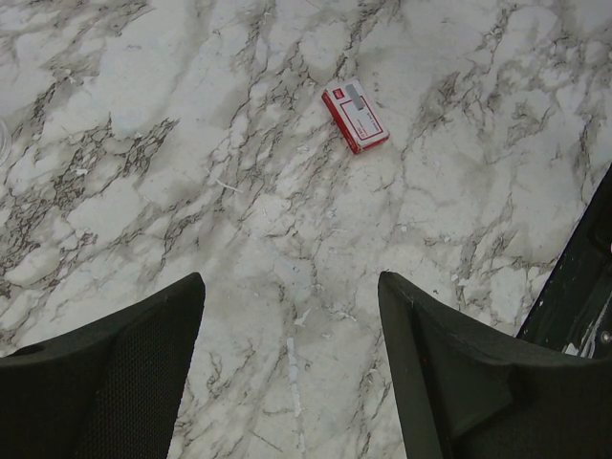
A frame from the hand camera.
1. Estimate how far from the lens the small red-and-white box located at <355, 116> is.
About 35.9 cm
2. which one closer to camera, point <35, 247> or point <563, 311>?
Point <35, 247>
3. From the camera, how far is point <443, 137>?
About 39.3 cm
4. What distance separates point <209, 317> from the camera?
About 30.7 cm
5. Tell me the distance from the camera to point <301, 321>.
About 32.2 cm
6. Depth reading at point <69, 98>?
About 32.2 cm
7. Find the distance between point <76, 247> and the camera.
About 29.8 cm
